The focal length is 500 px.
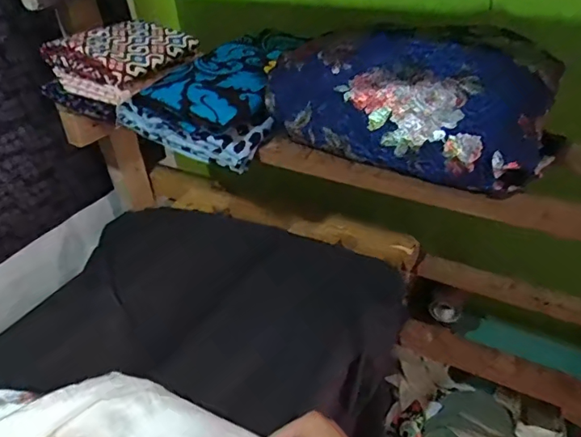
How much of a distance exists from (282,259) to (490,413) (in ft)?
1.354

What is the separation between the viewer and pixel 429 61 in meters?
0.537

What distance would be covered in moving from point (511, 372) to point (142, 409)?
1.425 feet

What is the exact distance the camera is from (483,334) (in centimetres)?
97.7

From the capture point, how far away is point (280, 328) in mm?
859

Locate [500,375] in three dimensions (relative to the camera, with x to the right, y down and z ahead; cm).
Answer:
(26.1, 19.4, 62.1)

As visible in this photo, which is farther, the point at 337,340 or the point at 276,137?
the point at 337,340

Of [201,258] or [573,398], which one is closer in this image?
[573,398]

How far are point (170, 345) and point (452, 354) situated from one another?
499mm

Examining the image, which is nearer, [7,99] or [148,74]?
[148,74]

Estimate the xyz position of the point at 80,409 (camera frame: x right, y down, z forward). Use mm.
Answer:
(-213, 194, 517)

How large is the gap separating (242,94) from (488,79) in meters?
0.321

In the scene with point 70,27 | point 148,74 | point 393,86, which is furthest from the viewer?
point 70,27

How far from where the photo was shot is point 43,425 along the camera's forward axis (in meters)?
0.508

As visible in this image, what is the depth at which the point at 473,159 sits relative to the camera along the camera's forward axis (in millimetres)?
486

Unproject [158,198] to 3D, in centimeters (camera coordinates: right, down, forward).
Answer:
(-26.5, -4.0, 101.8)

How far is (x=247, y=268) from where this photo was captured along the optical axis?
0.869m

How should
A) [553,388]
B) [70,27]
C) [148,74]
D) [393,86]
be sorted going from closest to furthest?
[393,86], [553,388], [148,74], [70,27]

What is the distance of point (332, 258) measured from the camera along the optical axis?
2.560 feet

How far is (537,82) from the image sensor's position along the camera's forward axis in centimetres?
56.4

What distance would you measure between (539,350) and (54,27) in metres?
1.008

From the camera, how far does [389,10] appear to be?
2.767 feet

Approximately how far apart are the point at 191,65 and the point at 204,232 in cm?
31.1
